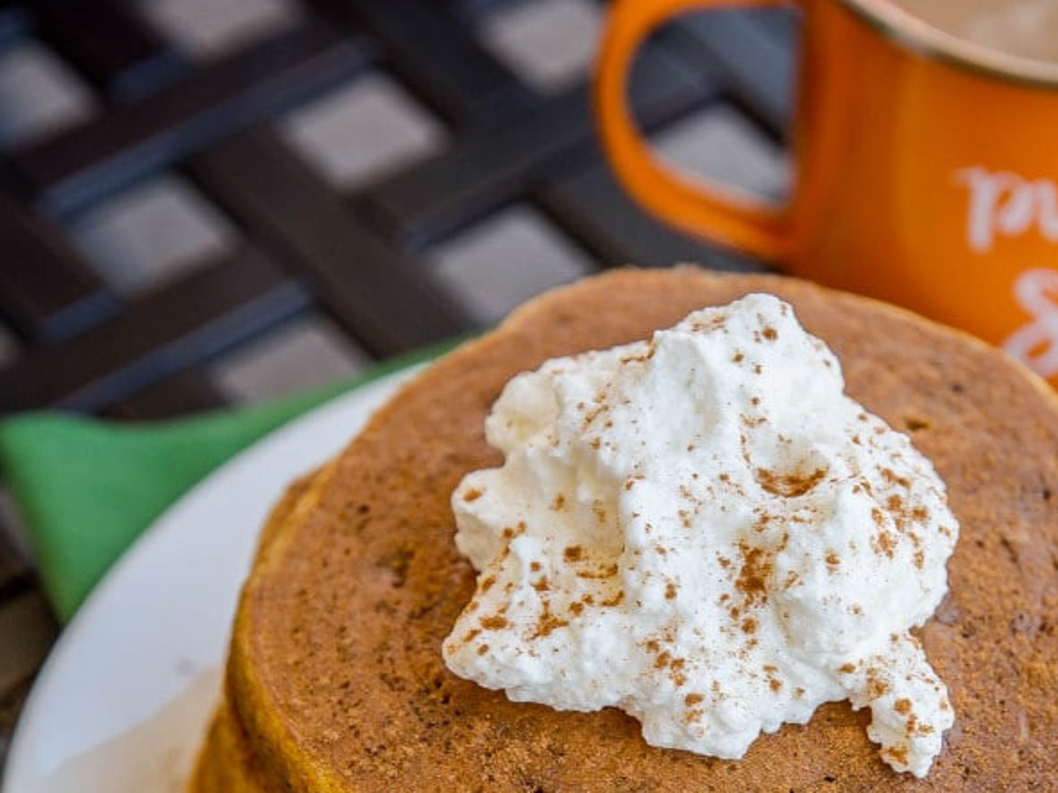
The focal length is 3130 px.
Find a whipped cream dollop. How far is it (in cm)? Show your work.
Pixel: (706, 543)
Endpoints: (466, 478), (938, 604)
Apparent span = sqrt((938 - 466)^2 + (604 - 478)^2) = 489 px
True span ≈ 6.9 cm
Distance = focal length * true span / apparent span = 3130 * 6.9 / 489 = 44.2 cm
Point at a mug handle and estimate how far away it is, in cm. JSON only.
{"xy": [618, 54], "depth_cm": 57.2}
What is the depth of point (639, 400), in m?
0.446
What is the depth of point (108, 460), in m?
0.576
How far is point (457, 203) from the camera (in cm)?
63.0
